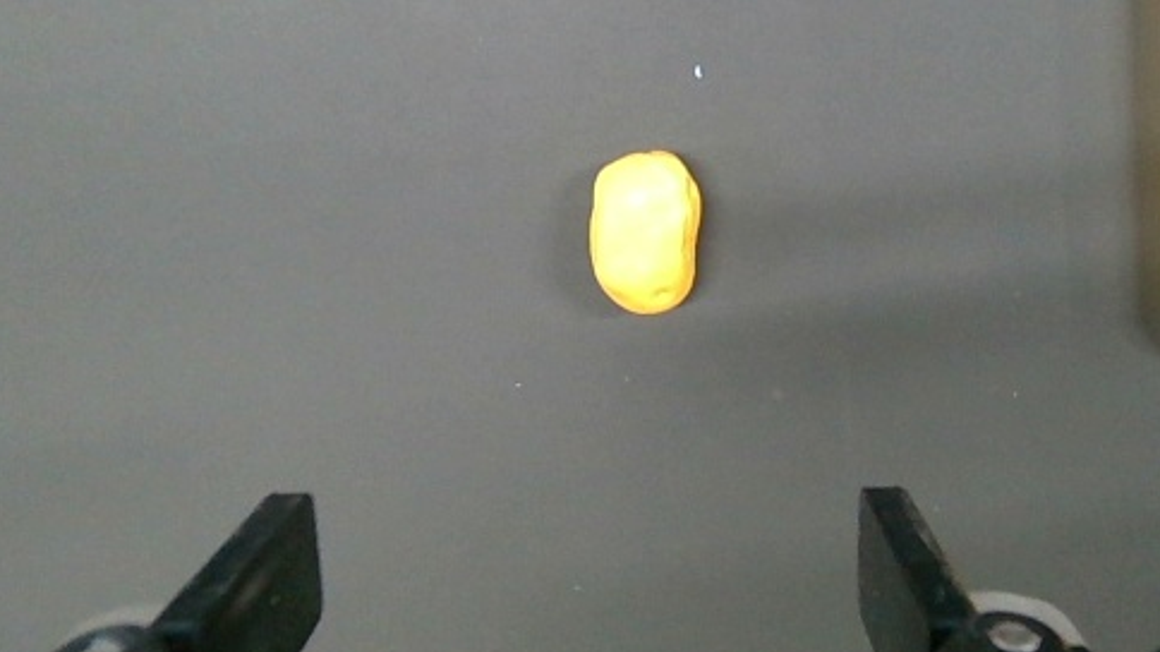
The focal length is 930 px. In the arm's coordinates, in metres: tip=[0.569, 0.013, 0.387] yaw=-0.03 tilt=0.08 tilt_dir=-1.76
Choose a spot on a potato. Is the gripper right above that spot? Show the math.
Potato: pixel (643, 233)
Spot straight below the gripper: (639, 209)
Offset right in the image ≈ 0.002 m
Offset up in the image ≈ -0.013 m
Image right, in the arm's axes = (cos(yaw), sin(yaw)) = (cos(-0.03), sin(-0.03)) = (1.000, -0.030)
Image up, in the arm's axes = (-sin(yaw), cos(yaw)) = (0.030, 1.000)
Move = offset right × image right + offset up × image up = 0.002 × (1.000, -0.030) + (-0.013) × (0.030, 1.000) = (0.002, -0.013) m
Target = tip + move = (0.569, 0.013) + (0.002, -0.013) = (0.571, 0.000) m
Distance to move = √(0.002² + (-0.013)²) = 0.013 m
Lined up (within 0.02 m)? 0.013 < 0.02, so yes
